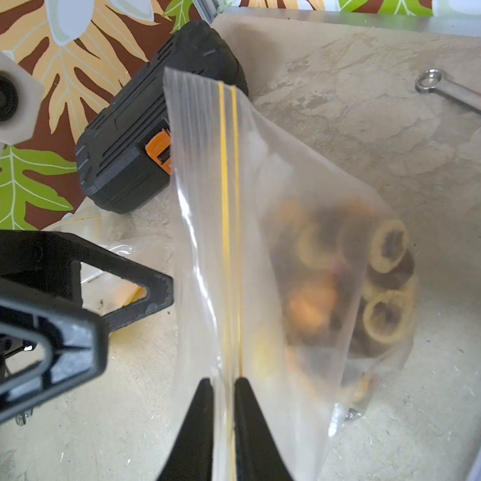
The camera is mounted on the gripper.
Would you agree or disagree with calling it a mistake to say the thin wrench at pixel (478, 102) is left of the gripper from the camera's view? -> agree
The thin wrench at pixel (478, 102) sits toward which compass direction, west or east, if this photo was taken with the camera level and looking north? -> east
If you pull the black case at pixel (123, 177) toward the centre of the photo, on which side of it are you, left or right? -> right
